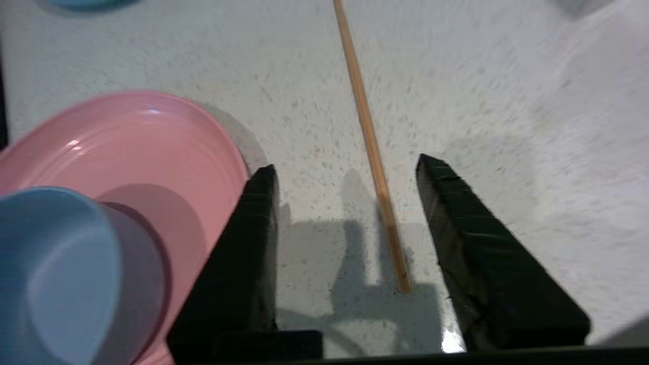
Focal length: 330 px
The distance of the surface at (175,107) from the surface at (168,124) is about 1.7 centimetres.
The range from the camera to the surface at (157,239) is 21.6 centimetres.
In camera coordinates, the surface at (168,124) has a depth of 23.7 centimetres.
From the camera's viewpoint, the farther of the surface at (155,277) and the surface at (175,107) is the surface at (175,107).
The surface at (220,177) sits 21.4 centimetres from the camera.
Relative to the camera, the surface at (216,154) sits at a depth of 21.7 centimetres.
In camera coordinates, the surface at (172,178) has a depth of 22.7 centimetres.
